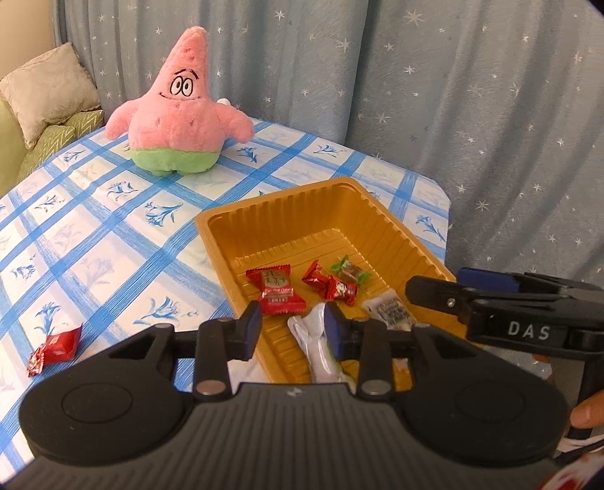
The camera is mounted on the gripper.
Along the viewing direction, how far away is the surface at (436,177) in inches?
Somewhere near 22.2 in.

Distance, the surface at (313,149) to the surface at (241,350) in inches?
20.3 in

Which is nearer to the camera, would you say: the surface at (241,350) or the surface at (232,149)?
The surface at (241,350) is closest.

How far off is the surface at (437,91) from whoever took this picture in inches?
Depth: 18.5 in.

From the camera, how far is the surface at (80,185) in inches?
It's 15.9 in away.

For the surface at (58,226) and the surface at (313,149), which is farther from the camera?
The surface at (313,149) is further away.

